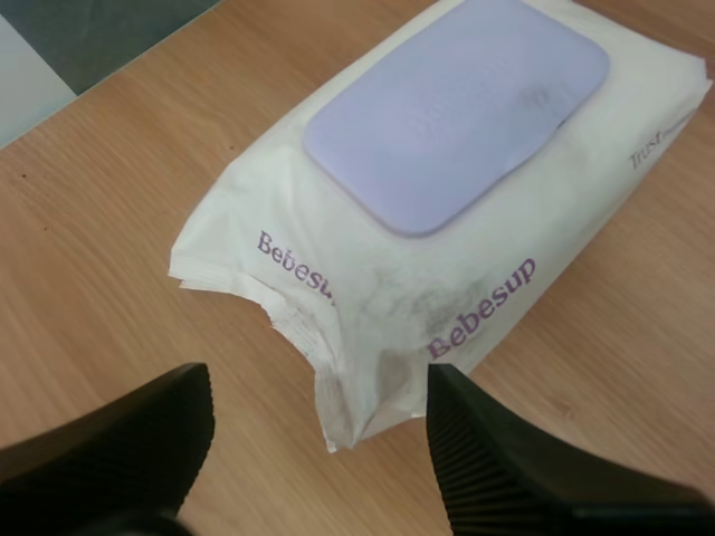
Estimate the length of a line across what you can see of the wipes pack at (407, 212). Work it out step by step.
True size ≈ 18.0 cm
Endpoints: (281, 333), (610, 20)
Size in the image = √((610 - 281)² + (333 - 20)²) = 454 px
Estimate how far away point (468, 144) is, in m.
0.146
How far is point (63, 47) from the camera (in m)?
0.257
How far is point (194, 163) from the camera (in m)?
0.252
